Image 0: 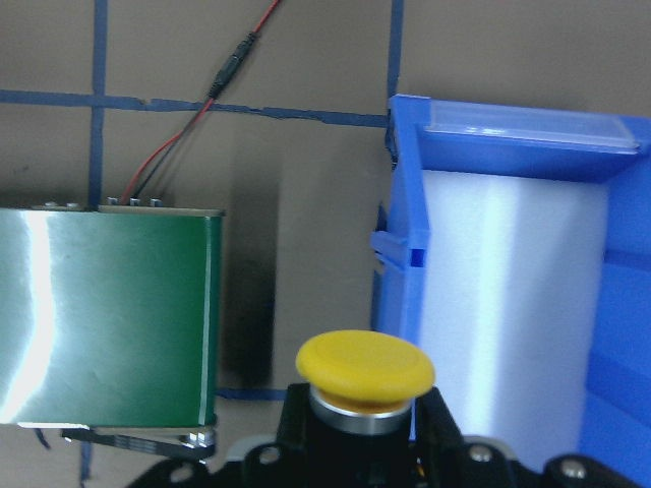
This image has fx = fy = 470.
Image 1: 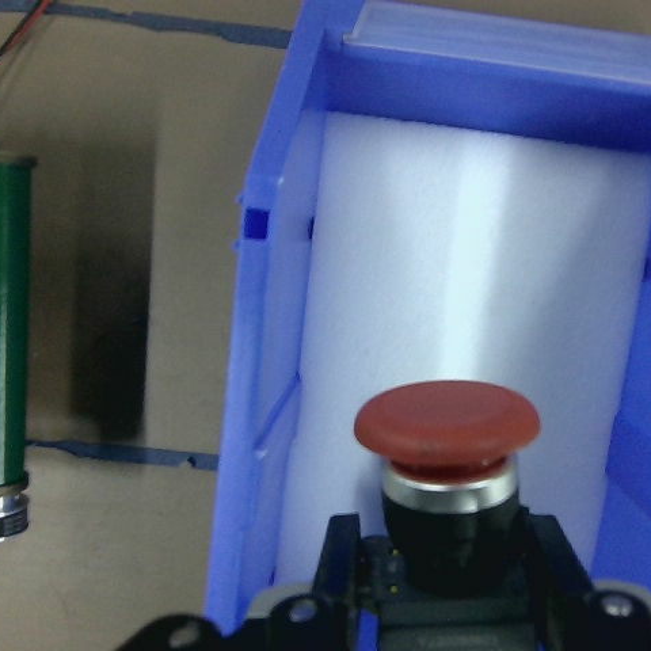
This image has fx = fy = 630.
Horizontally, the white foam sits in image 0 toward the right.
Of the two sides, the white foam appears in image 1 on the right.
